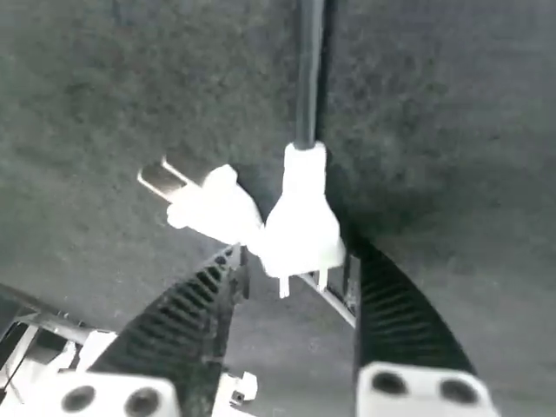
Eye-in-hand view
Point (77, 134) and point (386, 117) differ in depth, and the closer of them is point (386, 117).
From point (548, 142) to the white two-prong plug at (300, 227) it is 6.0cm.
From point (476, 338) to point (77, 134) it is 15.8cm.
